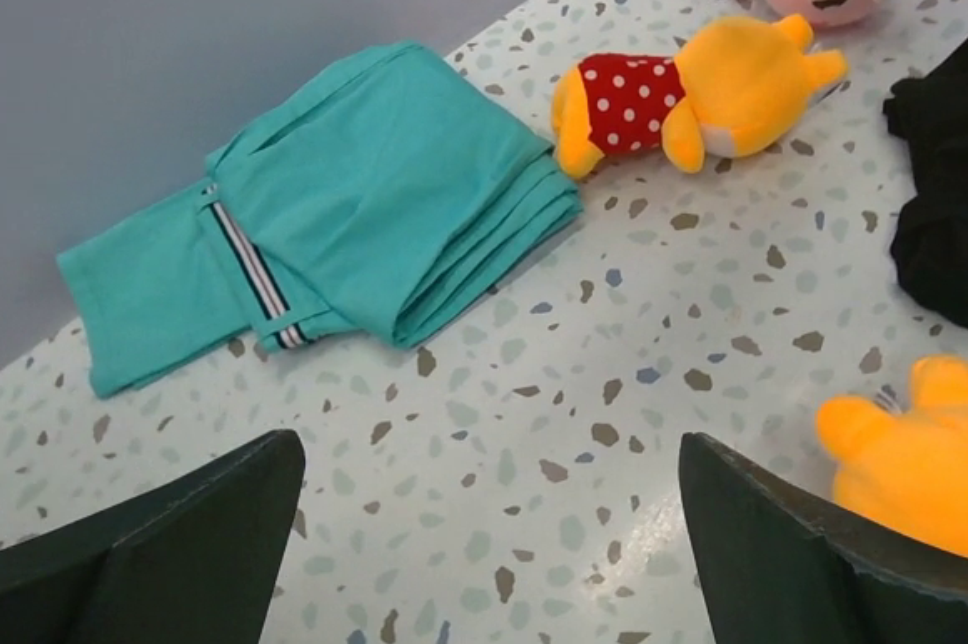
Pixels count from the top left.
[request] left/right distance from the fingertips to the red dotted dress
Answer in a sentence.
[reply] The lateral move that lines the hand up with the red dotted dress is 8.9 cm right.
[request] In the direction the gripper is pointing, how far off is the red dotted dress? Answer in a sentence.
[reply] Moving straight along its axis, the tool tip reaches the level of the red dotted dress after 35.8 cm.
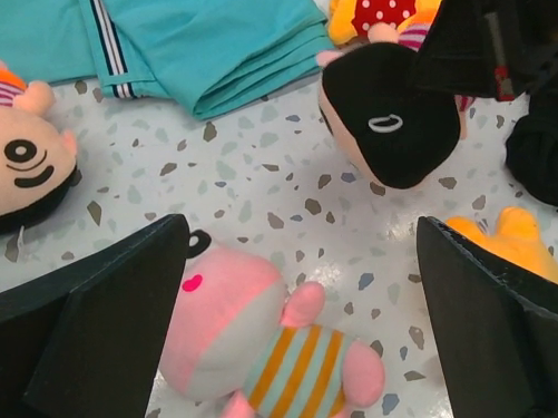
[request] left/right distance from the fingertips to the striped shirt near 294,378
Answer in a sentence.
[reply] The lateral move that lines the hand up with the striped shirt near 294,378 is 1.4 cm left.
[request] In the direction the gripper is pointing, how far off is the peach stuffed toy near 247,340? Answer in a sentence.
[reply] Moving straight along its axis, the tool tip reaches the level of the peach stuffed toy near 247,340 after 2.5 cm.
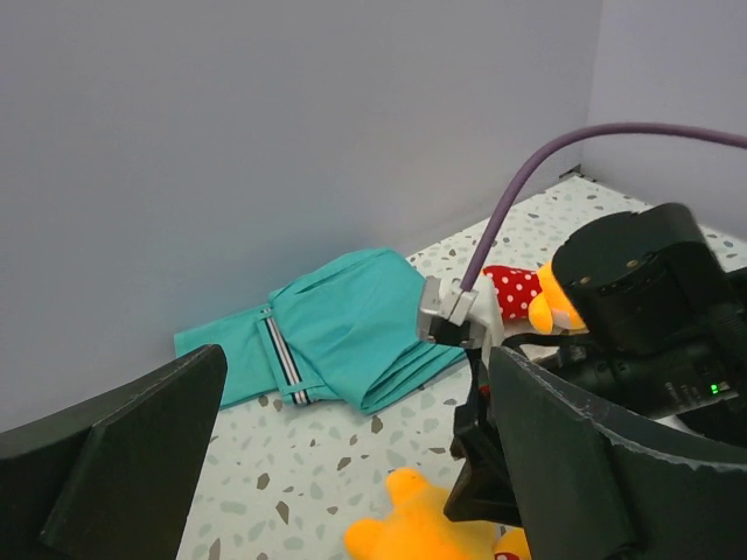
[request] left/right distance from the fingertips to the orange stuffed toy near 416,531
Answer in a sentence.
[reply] The lateral move that lines the hand up with the orange stuffed toy near 416,531 is 3.6 cm right.
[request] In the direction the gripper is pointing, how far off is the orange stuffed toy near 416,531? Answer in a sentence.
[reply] Moving straight along its axis, the tool tip reaches the level of the orange stuffed toy near 416,531 after 1.1 cm.
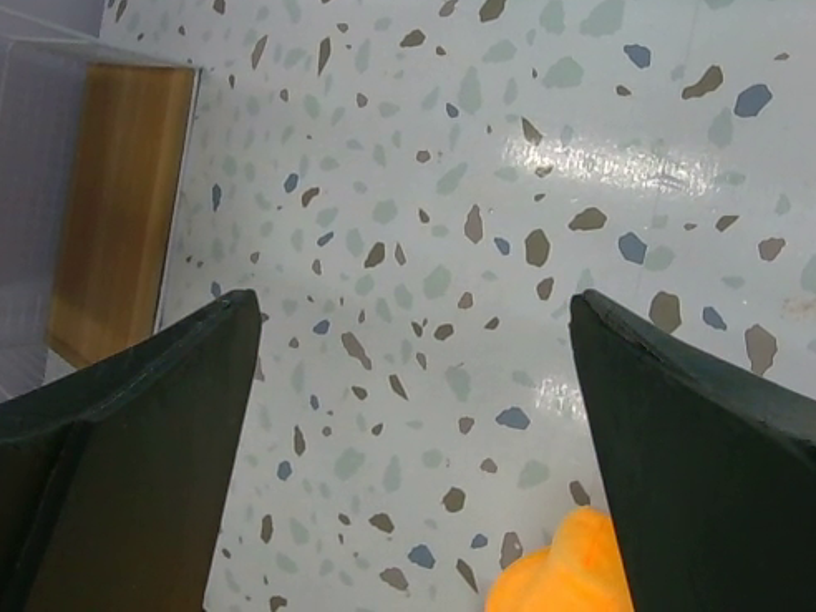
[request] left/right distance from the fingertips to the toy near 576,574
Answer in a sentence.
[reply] The lateral move that lines the hand up with the toy near 576,574 is 5.9 cm right.
